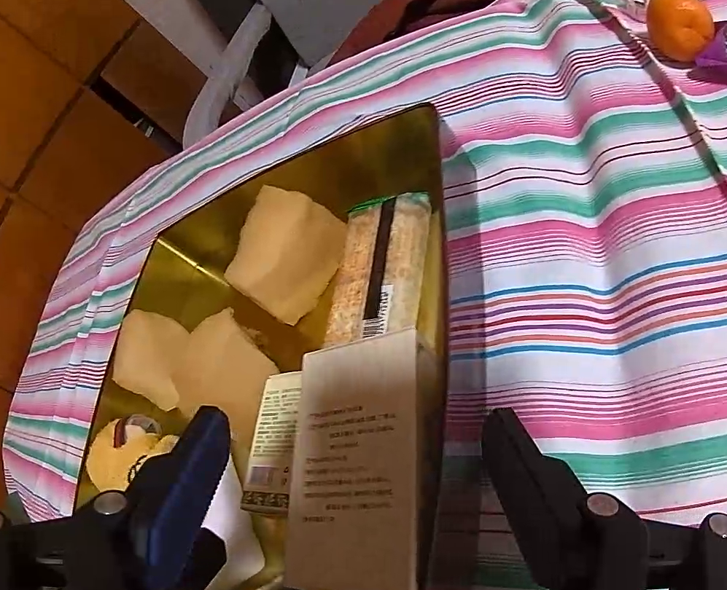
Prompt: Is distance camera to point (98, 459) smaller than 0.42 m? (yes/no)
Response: yes

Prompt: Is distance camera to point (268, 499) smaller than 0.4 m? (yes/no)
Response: yes

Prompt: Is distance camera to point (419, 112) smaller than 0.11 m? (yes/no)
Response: no

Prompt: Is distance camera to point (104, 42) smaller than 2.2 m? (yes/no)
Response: yes

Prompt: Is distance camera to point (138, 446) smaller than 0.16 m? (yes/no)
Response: no

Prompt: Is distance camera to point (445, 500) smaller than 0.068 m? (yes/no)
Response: no

